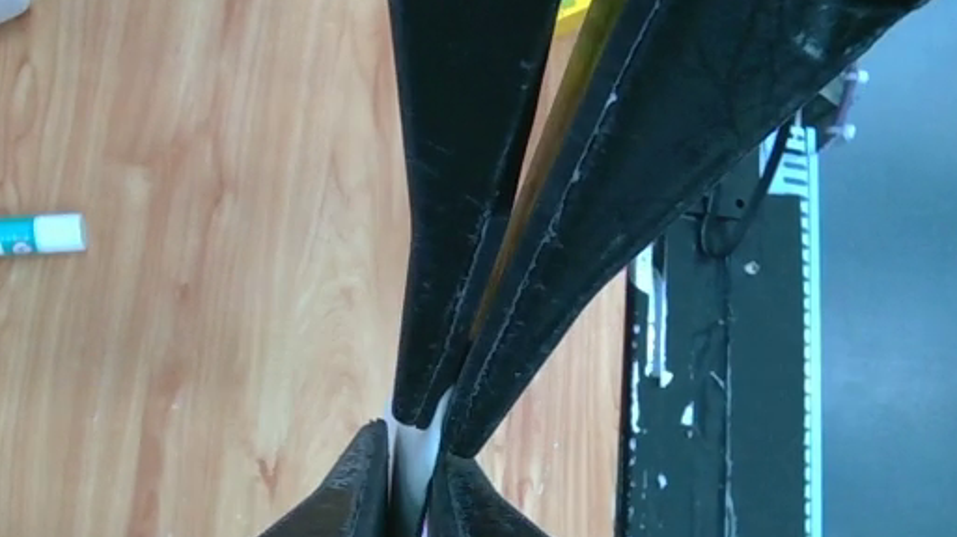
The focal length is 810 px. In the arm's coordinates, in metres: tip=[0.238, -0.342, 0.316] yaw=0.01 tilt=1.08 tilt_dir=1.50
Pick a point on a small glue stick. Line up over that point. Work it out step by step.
Small glue stick: at (51, 234)
Where the gripper would land: (406, 443)
Gap right in the picture ≈ -0.146 m
Gap up in the picture ≈ 0.123 m
Picture right, in the arm's axes = (cos(yaw), sin(yaw)) = (cos(0.01), sin(0.01)) = (1.000, 0.010)
Picture up, in the arm's axes = (-sin(yaw), cos(yaw)) = (-0.010, 1.000)
Move = gap right × picture right + gap up × picture up = -0.146 × (1.000, 0.010) + 0.123 × (-0.010, 1.000) = (-0.147, 0.122) m
Goal = tip + move = (0.238, -0.342) + (-0.147, 0.122) = (0.091, -0.220) m
Length of the move = √((-0.147)² + 0.122²) = 0.191 m
Already lined up (within 0.02 m)? 0.191 ≥ 0.02, so no
